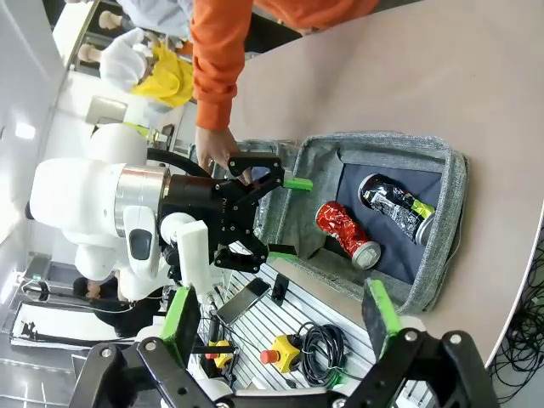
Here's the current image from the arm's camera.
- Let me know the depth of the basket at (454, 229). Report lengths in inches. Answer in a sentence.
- Along the camera's viewing axis, the basket at (454, 229) is 13.0 inches out.
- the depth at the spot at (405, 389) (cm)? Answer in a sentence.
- The spot at (405, 389) sits 49.6 centimeters from the camera.
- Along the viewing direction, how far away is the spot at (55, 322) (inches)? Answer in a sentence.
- Relative to the camera, the spot at (55, 322) sits at a depth of 117.8 inches.
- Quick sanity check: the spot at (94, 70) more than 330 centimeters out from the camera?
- Yes.
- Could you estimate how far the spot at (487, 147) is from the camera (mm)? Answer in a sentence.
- The range from the camera to the spot at (487, 147) is 335 millimeters.
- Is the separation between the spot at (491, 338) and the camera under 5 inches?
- No.
